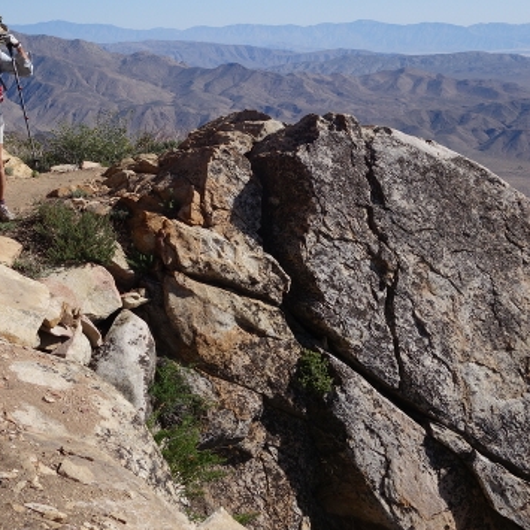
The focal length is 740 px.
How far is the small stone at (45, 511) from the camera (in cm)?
470.7
